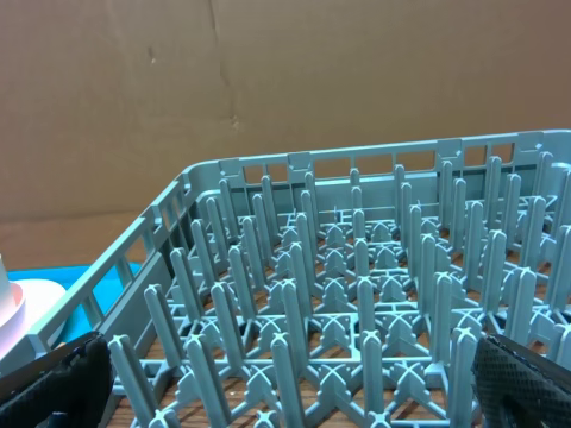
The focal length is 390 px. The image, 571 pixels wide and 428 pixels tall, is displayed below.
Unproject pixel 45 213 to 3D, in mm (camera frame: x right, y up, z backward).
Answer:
(-424, 1, -686)

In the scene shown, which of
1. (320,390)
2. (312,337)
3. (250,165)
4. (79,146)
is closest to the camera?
(320,390)

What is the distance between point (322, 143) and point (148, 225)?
300 mm

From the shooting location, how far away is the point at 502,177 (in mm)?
467

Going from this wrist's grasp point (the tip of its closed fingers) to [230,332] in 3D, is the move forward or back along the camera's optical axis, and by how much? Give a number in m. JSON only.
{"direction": "forward", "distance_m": 0.204}

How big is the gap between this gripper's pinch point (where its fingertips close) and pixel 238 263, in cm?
24.7

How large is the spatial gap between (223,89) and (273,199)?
0.629 ft

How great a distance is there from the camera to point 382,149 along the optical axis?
1.587 feet

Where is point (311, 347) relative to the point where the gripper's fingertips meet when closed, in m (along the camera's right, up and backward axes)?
(0.021, -0.082, -0.240)

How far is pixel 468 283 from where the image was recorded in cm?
36.8

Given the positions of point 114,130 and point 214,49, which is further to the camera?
point 114,130

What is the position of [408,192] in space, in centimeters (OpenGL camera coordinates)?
(14.3, 2.5, -44.4)

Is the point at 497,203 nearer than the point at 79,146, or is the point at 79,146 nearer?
the point at 497,203

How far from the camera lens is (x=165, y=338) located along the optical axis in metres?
0.313

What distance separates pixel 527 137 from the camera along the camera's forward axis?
1.480 ft

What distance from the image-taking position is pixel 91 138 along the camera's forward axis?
619mm

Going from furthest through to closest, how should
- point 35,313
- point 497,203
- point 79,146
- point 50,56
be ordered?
1. point 79,146
2. point 50,56
3. point 497,203
4. point 35,313

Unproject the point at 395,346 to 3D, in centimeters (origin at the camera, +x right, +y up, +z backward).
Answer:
(8.6, -10.4, -30.1)

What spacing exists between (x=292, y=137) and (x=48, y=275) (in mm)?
380

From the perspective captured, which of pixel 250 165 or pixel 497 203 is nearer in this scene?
pixel 497 203

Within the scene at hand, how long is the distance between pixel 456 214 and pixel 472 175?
0.246ft

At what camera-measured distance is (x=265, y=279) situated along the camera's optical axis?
42.0 cm

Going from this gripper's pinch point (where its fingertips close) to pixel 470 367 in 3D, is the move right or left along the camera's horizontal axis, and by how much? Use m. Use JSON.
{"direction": "right", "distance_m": 0.104}

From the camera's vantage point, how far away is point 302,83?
55.3cm

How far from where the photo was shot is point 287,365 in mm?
229

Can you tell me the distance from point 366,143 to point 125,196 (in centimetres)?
40.8

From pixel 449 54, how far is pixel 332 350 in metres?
0.427
